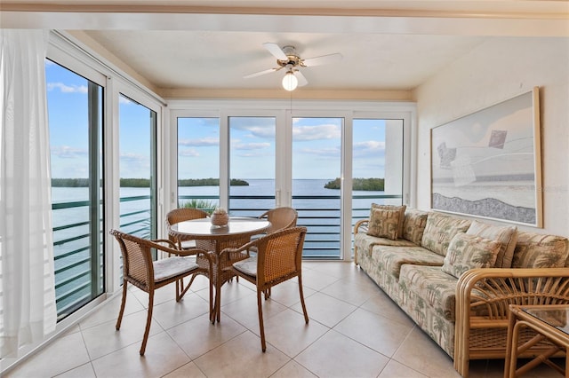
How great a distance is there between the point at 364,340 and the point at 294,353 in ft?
1.85

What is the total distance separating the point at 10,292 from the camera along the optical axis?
4.86 ft

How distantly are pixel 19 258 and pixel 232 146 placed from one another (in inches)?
103

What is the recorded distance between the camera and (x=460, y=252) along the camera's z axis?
190cm

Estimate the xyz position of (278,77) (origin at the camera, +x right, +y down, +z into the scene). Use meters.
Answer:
(-0.08, -1.48, 3.24)

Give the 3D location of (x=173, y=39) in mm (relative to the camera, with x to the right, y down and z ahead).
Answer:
(-1071, -1449, 2359)

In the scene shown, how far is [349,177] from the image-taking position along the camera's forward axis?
3699 mm

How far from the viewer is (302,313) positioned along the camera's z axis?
2.23 metres

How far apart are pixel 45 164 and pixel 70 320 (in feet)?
4.32

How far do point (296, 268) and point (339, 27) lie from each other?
1.77m

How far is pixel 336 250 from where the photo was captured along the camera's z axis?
151 inches

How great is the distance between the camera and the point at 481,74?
241 cm

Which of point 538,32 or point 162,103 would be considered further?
point 162,103

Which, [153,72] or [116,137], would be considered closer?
[116,137]

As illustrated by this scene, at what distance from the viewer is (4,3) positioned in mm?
1252

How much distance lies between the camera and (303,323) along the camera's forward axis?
81.6 inches

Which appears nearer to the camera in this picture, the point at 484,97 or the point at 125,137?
the point at 484,97

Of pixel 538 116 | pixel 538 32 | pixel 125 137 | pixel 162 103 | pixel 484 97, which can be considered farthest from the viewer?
pixel 162 103

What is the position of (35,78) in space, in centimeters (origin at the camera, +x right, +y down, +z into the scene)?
(-163, -72, 160)

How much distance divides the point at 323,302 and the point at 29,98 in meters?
2.80

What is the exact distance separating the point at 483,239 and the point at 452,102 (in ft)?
5.76

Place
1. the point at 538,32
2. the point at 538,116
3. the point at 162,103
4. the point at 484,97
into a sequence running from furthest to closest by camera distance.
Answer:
1. the point at 162,103
2. the point at 484,97
3. the point at 538,116
4. the point at 538,32

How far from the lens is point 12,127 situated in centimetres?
150
